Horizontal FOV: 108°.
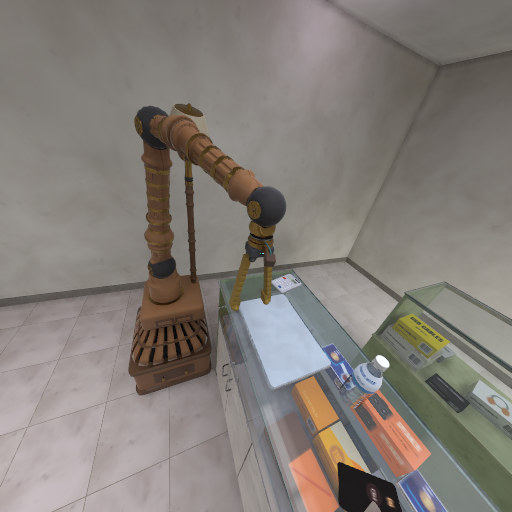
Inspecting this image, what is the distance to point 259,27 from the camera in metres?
1.352

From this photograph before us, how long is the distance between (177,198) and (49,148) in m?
0.869

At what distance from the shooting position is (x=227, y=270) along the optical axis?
2490 mm

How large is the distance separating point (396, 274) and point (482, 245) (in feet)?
2.920

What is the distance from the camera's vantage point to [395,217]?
100.59 inches

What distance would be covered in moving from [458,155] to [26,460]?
4135mm

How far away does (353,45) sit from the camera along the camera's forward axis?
5.332ft

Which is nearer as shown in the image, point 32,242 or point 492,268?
point 32,242

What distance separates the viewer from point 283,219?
237.1 cm

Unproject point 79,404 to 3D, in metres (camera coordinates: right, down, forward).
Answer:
(-1.174, 0.988, 1.226)

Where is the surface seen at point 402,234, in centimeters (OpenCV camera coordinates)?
(198.2, -29.1, 249.4)

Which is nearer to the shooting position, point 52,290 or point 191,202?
point 191,202

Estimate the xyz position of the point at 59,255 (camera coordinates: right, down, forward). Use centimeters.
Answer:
(-178.3, -0.5, 167.2)

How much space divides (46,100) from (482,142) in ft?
11.785

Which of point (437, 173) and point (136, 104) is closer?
point (136, 104)

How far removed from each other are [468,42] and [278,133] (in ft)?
5.750

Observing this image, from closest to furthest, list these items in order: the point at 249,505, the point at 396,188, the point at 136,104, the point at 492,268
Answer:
the point at 249,505 → the point at 136,104 → the point at 492,268 → the point at 396,188

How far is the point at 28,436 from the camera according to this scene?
1.078 m

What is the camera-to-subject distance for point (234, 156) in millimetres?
1759

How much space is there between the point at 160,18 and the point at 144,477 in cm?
272.7

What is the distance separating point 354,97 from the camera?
1870mm

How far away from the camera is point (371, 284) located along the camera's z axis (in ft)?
9.445

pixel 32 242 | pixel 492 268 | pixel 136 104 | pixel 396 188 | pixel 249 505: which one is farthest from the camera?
pixel 396 188
